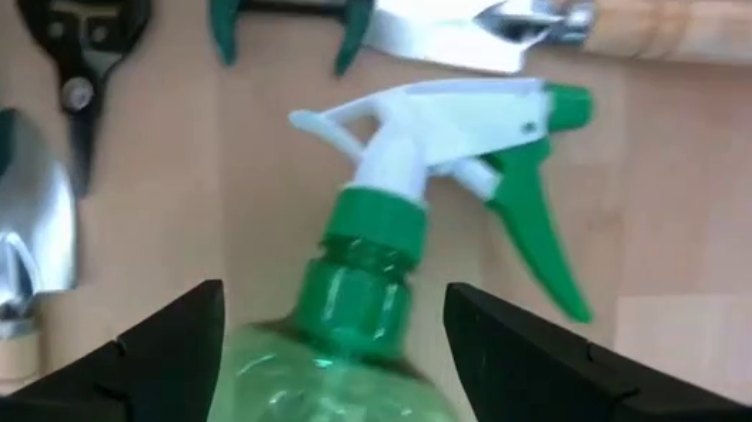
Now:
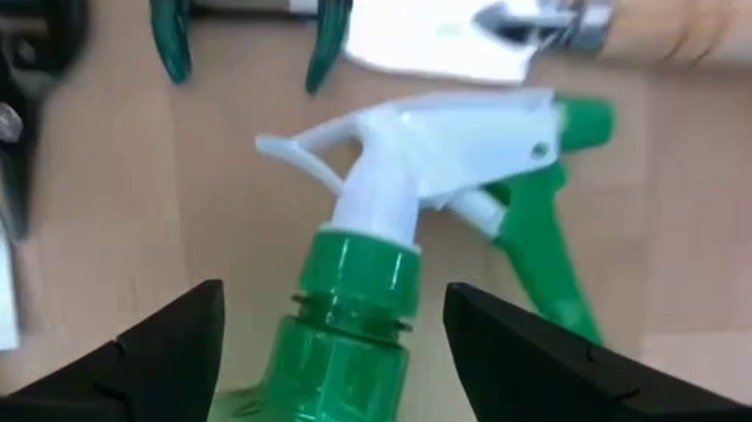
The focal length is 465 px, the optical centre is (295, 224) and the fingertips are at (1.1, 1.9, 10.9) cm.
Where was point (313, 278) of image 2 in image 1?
[336, 227]
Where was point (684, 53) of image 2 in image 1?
[650, 51]
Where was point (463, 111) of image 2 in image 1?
[465, 94]
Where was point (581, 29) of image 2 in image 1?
[567, 28]
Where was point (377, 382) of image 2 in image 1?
[388, 314]
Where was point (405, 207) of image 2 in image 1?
[415, 171]
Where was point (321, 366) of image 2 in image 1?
[340, 301]
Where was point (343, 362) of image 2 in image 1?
[359, 298]
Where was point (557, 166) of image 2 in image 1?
[544, 141]
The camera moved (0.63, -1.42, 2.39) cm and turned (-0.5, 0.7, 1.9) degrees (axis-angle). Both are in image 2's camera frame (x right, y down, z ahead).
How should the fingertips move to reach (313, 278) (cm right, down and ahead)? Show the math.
Match in image 1: (336, 227)
Lens distortion: small
Corrected for the turn = (336, 227) rotated by (0.5, -0.7, -1.9) degrees = (330, 222)
Disparity in y = 222 - 278 = -56 px
Pixels from centre = 222 - 224 = -2 px
Depth = (focal length · move down - pixels from centre · move ahead) / disparity = (465 · (-1.42) - (-2) · 2.39) / (-56) = (-660.3 - (-4.78)) / (-56) = -655.52 / (-56) = 11.7 cm
Right of the camera = (x - centre x) · depth / focal length = (313 - 295) · 11.7 / 465 = 0.5 cm
Down from the camera = (y - centre y) · depth / focal length = (278 - 224) · 11.7 / 465 = 1.4 cm
From the fingertips = (right, down, depth) - fingertips = (0.5, 1.4, 11.7) - (1.1, 1.9, 10.9) = (-0.6, -0.5, 0.8) cm
Would closing now pinch that exact spot? maybe
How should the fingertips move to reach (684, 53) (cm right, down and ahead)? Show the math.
Match in image 1: (650, 51)
Lens distortion: small
Corrected for the turn = (650, 51) rotated by (0.5, -0.7, -1.9) degrees = (636, 36)
Disparity in x = 636 - 684 = -48 px
Pixels from centre = 636 - 295 = 341 px
Depth = (focal length · move right - pixels from centre · move ahead) / disparity = (465 · 0.63 - 341 · 2.39) / (-48) = (292.95 - 814.99) / (-48) = -522.04 / (-48) = 10.9 cm
Right of the camera = (x - centre x) · depth / focal length = (684 - 295) · 10.9 / 465 = 9.1 cm
Down from the camera = (y - centre y) · depth / focal length = (53 - 224) · 10.9 / 465 = -4.0 cm
From the fingertips = (right, down, depth) - fingertips = (9.1, -4.0, 10.9) - (1.1, 1.9, 10.9) = (8.0, -5.9, 0.0) cm
Would closing now pinch that exact spot? no
